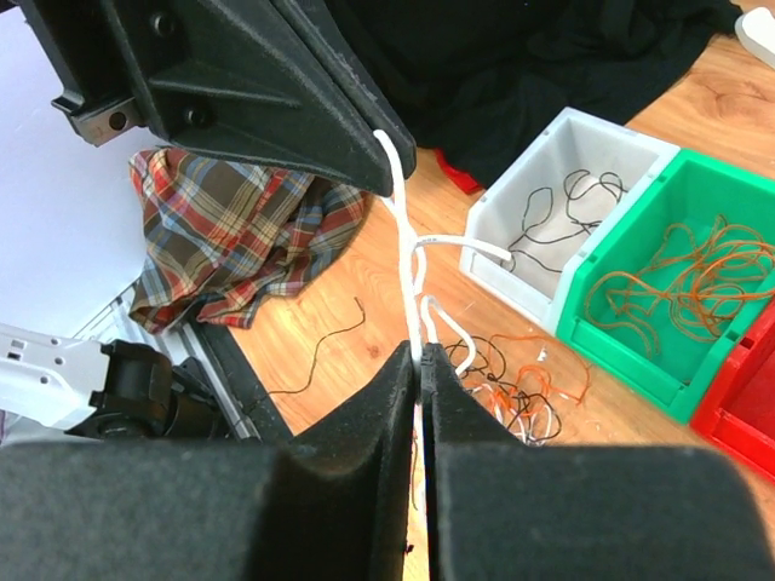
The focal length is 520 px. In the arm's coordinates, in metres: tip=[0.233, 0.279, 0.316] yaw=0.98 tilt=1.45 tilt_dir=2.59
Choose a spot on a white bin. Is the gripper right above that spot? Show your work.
White bin: pixel (581, 144)
Spot straight below the gripper: (577, 521)
Error right in the picture ≈ 0.058 m
Error up in the picture ≈ 0.325 m
Picture right, in the arm's axes = (cos(yaw), sin(yaw)) = (cos(0.98), sin(0.98)) = (0.557, 0.830)
Picture up, in the arm's axes = (-sin(yaw), cos(yaw)) = (-0.830, 0.557)
Move = error right × picture right + error up × picture up = 0.058 × (0.557, 0.830) + 0.325 × (-0.830, 0.557) = (-0.237, 0.229) m
Target = tip + move = (0.233, 0.279) + (-0.237, 0.229) = (-0.004, 0.508) m
Distance to move = √((-0.237)² + 0.229²) = 0.330 m
Lined up (within 0.02 m)? 0.330 ≥ 0.02, so no
